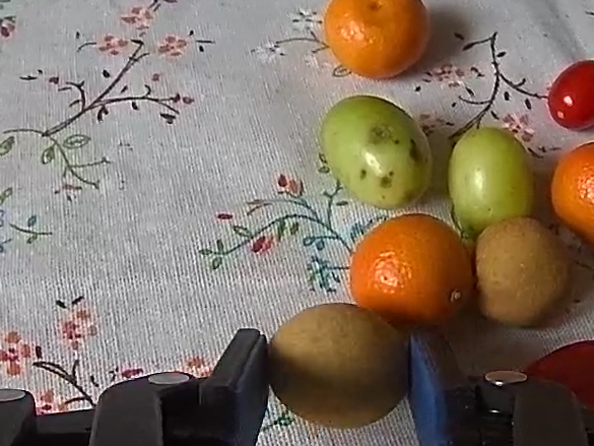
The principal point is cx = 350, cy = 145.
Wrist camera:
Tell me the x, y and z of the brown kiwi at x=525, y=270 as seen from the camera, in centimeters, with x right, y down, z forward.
(4.3, 2.5, 17.4)

